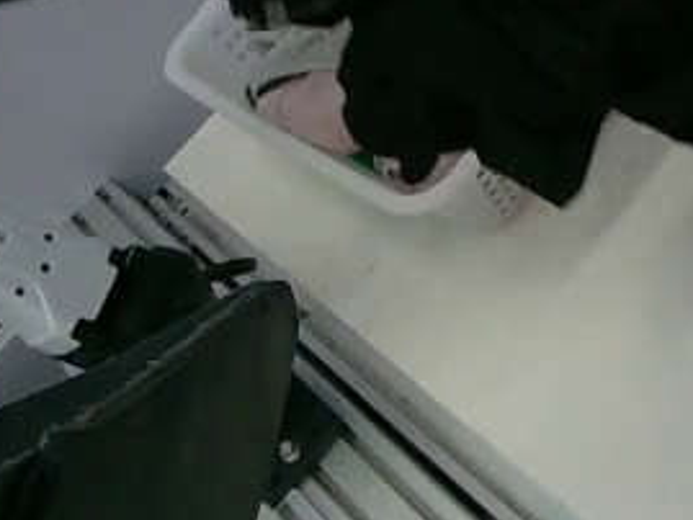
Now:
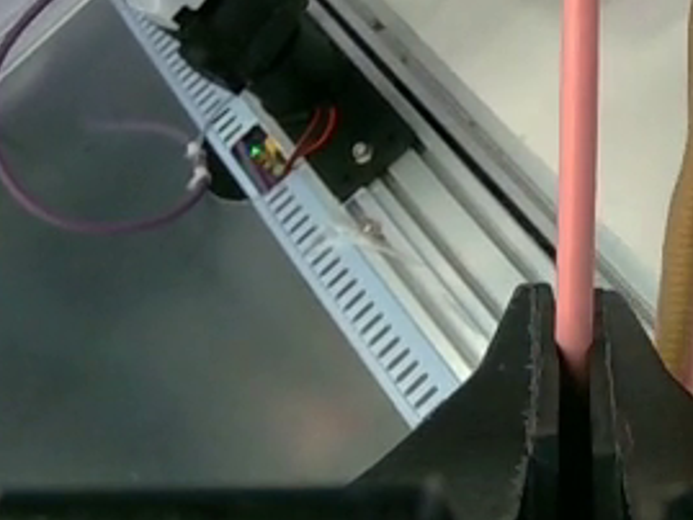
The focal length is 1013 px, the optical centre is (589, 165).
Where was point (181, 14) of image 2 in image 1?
[79, 328]
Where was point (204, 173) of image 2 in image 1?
hidden
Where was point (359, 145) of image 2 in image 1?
[286, 443]
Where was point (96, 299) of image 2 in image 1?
out of view
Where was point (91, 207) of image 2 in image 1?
out of view
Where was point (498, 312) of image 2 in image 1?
out of view
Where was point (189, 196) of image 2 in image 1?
out of view
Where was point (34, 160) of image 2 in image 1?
out of view
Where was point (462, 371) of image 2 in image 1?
out of view
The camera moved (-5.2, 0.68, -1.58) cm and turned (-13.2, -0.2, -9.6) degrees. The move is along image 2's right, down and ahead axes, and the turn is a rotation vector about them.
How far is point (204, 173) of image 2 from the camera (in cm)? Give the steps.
Same point in image 1: hidden, so can't triangulate
Depth by eye ≈ 73.2 cm
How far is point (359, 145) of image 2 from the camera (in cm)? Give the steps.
Same point in image 1: (286, 443)
Lens distortion: small
Without the rotation = (286, 443) rotated by (13.2, 0.2, 9.6) degrees = (277, 152)
Disparity in x = 277 − 359 = -82 px
Pixels from centre = 277 − 589 = -312 px
Depth = (focal length × move right − pixels from centre × move ahead) ÷ disparity = (1013 × (-5.2) − (-312) × (-1.58)) ÷ (-82) = (-5267.6 − 492.96) ÷ (-82) = -5760.56 ÷ (-82) = 70.3 cm
